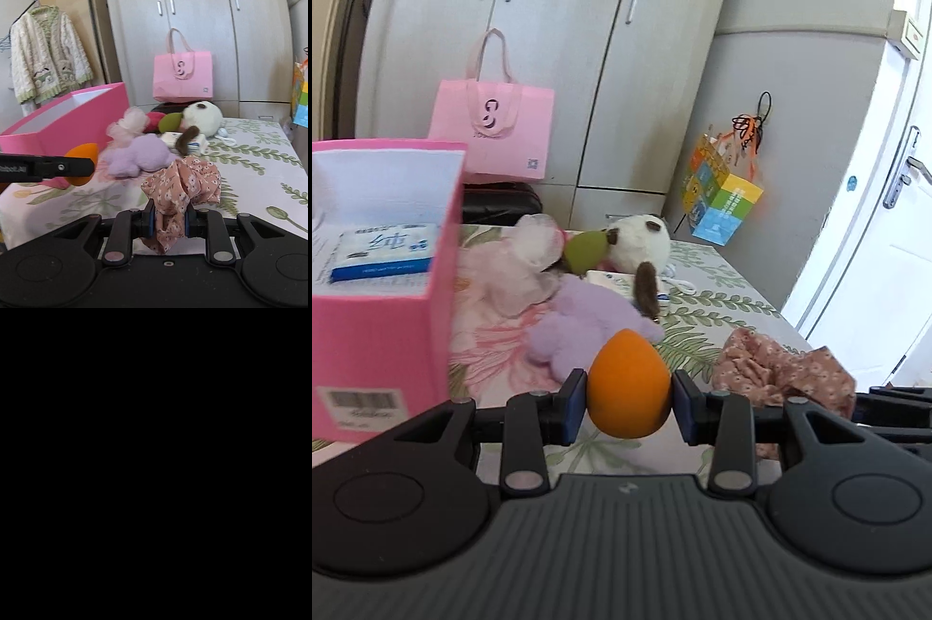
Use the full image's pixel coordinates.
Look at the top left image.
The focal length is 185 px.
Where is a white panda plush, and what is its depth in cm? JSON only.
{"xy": [202, 117], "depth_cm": 32.3}
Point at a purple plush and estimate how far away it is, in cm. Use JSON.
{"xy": [138, 157], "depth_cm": 27.8}
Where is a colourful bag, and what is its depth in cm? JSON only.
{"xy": [307, 102], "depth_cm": 53.2}
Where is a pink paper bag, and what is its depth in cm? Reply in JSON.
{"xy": [182, 75], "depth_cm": 87.2}
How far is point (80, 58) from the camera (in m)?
0.987
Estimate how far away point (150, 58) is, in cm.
96.0
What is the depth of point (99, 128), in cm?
35.4
